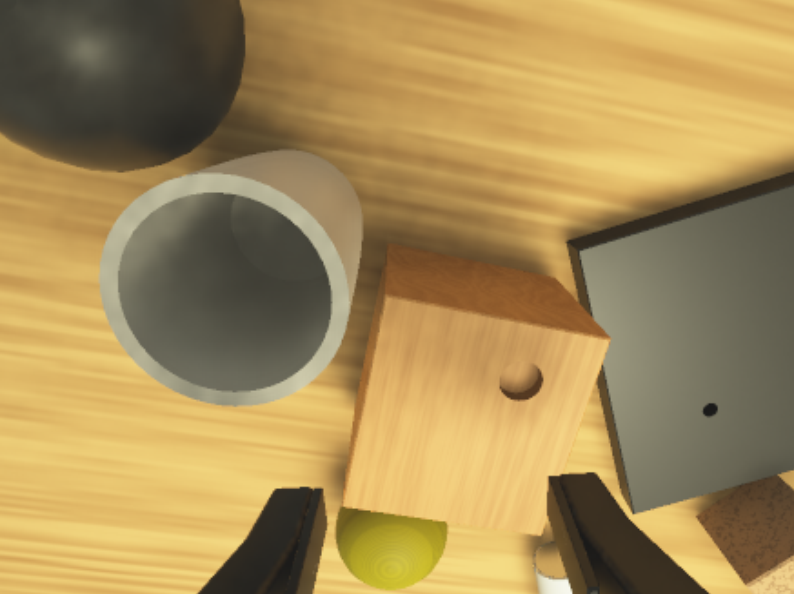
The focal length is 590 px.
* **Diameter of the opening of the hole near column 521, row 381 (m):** 0.01
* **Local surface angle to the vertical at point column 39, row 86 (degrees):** 67
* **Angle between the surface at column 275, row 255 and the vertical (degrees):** 90
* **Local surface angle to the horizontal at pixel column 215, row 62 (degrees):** 69
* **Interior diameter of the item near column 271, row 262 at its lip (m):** 0.04
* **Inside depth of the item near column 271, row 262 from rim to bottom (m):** 0.08
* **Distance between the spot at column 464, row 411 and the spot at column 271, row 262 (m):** 0.08
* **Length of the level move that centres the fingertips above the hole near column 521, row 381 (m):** 0.03
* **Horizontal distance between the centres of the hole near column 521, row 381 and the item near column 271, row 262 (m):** 0.07
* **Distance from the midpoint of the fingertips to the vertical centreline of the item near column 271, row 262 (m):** 0.06
